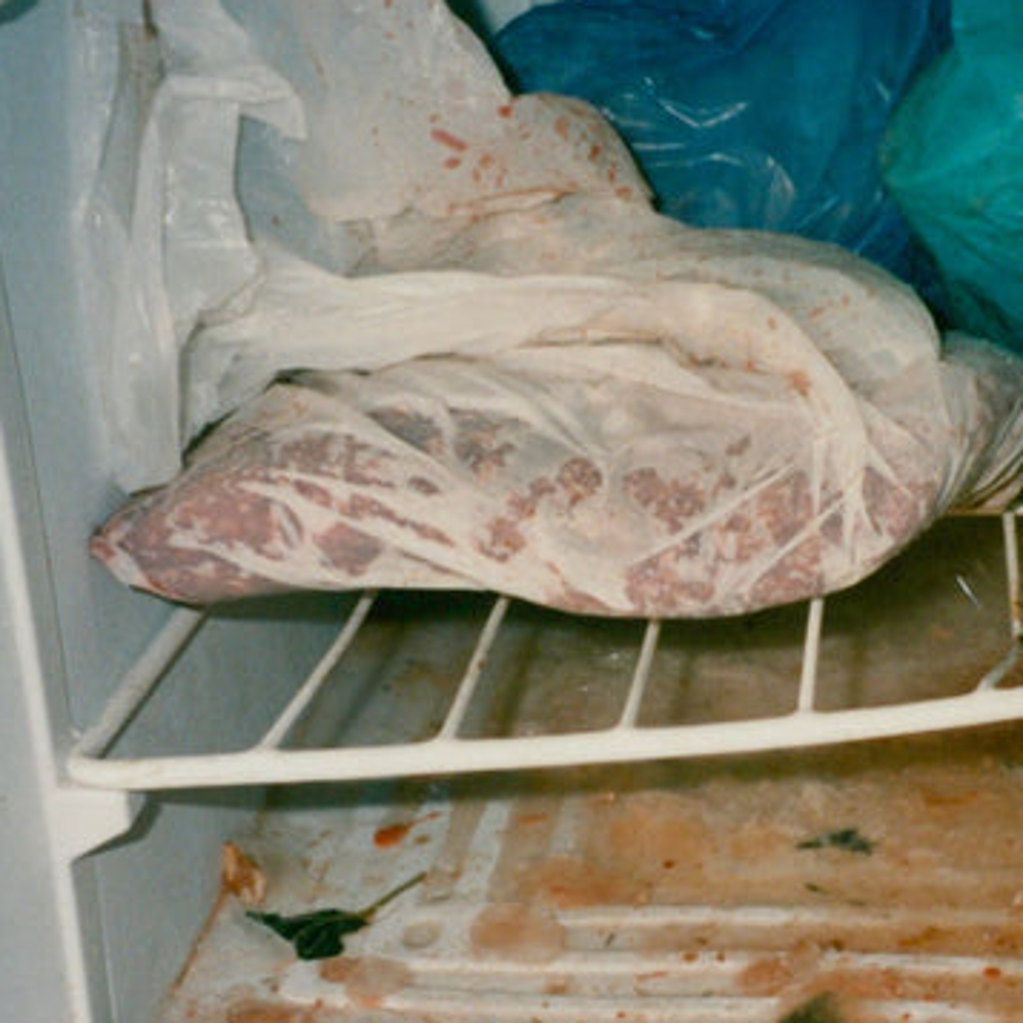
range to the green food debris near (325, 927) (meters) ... 0.89
